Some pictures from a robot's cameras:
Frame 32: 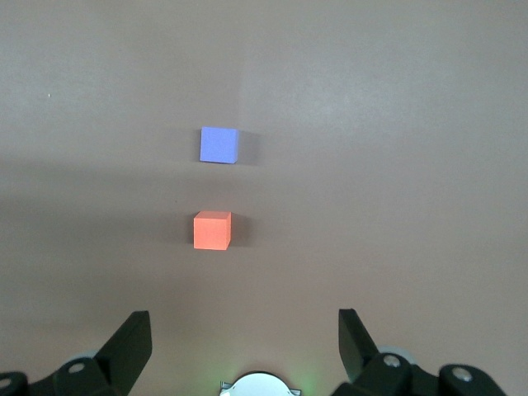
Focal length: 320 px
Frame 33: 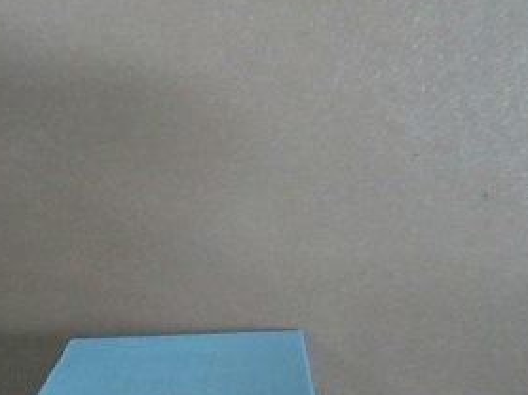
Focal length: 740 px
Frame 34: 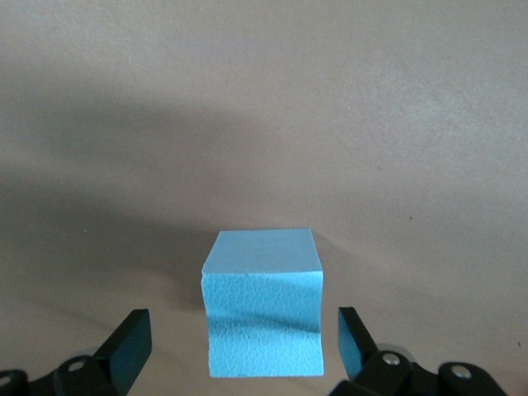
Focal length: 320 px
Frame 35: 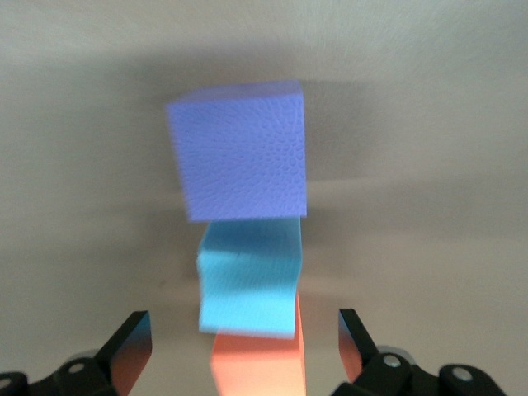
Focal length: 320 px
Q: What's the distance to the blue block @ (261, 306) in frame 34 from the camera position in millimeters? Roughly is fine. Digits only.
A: 141
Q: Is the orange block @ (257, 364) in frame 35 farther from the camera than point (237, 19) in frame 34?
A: Yes.
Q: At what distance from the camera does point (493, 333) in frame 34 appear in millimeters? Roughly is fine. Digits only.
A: 220
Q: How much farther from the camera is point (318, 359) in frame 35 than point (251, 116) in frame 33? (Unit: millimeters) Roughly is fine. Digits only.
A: 133
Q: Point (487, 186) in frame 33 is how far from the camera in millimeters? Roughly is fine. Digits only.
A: 182
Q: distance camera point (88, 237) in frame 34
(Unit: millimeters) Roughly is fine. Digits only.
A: 210
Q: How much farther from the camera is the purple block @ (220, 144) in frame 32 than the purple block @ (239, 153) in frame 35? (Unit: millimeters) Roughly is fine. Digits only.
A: 411
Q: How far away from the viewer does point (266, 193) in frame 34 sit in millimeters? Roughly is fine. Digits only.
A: 200
